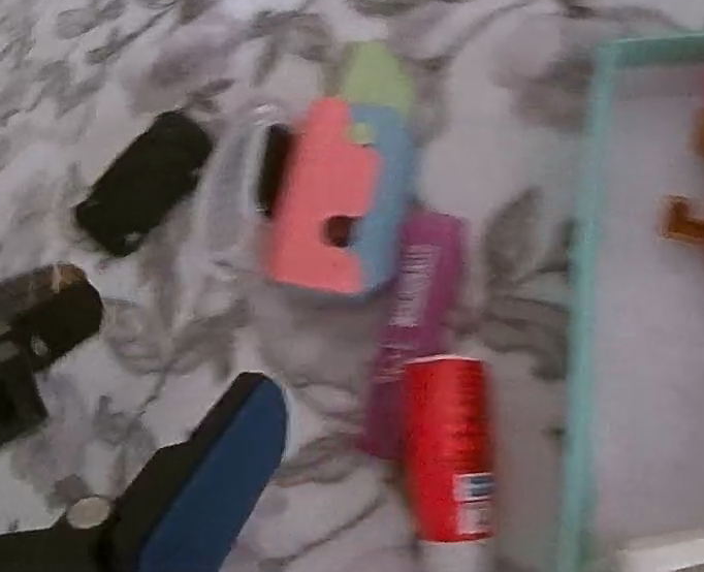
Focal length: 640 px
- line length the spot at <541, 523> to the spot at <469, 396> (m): 0.043
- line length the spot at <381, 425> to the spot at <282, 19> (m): 0.195
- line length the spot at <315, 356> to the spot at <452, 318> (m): 0.051
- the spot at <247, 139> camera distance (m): 0.239
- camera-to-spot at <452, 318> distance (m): 0.199
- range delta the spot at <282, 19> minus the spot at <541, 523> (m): 0.115
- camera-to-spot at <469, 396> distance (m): 0.172
